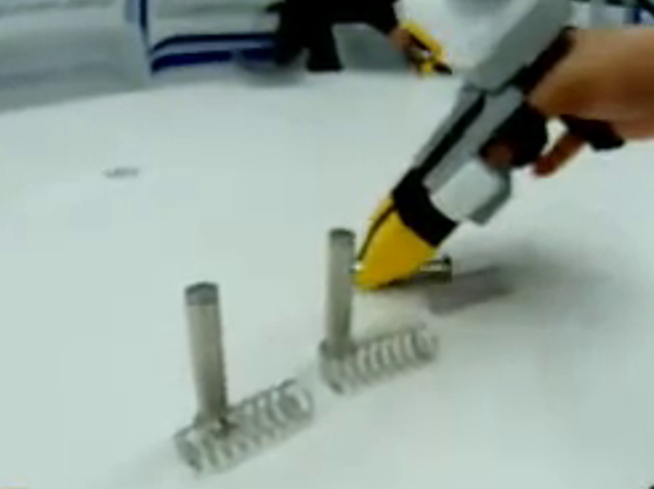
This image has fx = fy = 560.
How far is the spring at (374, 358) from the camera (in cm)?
25.1
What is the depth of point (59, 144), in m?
0.640
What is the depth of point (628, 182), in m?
0.561
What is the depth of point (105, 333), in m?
0.256
